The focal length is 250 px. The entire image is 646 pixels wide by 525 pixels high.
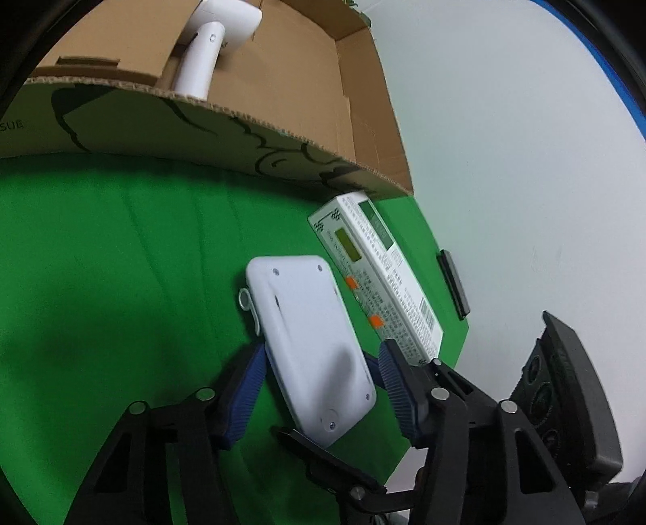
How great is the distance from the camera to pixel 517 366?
1.715 feet

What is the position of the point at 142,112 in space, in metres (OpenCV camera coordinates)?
(-0.083, -0.075, 0.070)

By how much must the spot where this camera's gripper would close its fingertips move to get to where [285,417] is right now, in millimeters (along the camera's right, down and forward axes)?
(-24, 53, 5)

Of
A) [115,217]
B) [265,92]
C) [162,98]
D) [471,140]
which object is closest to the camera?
[162,98]

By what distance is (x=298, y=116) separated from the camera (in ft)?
0.762

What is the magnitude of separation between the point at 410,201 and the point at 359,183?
15.69 inches

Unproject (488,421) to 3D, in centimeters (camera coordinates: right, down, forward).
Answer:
(6.0, 5.2, 6.4)

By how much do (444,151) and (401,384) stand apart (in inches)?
28.92

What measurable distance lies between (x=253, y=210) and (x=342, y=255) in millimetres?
89

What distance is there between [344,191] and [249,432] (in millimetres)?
238

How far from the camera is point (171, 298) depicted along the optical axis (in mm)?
114

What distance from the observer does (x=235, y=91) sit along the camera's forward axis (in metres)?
0.166

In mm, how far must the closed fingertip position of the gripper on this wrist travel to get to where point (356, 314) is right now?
100

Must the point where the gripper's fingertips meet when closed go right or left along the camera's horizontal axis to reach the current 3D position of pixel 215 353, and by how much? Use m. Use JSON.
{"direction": "left", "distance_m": 0.059}

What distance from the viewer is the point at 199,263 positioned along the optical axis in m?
0.133

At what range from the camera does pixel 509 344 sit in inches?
21.32

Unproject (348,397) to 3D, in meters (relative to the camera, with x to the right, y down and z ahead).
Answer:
(0.015, 0.076, 0.144)

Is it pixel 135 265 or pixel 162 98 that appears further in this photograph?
pixel 135 265

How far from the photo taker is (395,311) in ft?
0.709

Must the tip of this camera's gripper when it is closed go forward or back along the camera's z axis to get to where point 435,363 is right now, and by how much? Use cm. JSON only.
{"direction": "forward", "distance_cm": 3.9}

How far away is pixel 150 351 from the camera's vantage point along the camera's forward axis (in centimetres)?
9.5

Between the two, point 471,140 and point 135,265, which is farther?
point 471,140

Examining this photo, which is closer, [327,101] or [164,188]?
[164,188]

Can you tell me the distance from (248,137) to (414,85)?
82.7 centimetres

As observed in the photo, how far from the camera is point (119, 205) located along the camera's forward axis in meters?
0.101

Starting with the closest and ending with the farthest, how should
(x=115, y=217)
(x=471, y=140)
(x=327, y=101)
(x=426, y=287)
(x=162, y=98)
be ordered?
(x=162, y=98) < (x=115, y=217) < (x=327, y=101) < (x=426, y=287) < (x=471, y=140)

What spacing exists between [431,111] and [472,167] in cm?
22.9
